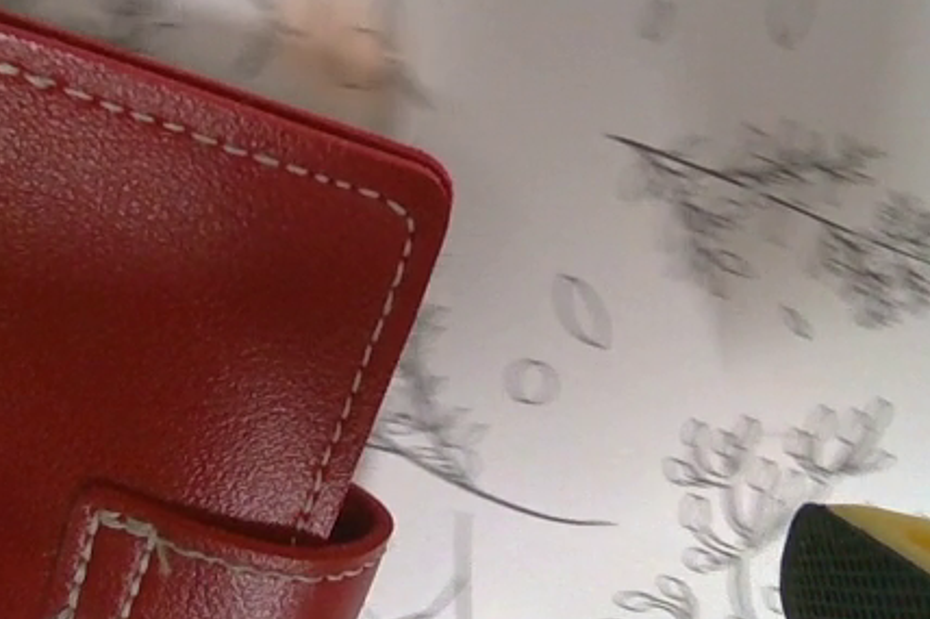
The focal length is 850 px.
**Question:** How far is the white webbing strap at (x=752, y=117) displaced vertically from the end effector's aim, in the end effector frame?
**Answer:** I can't tell, because I don't see any white webbing strap.

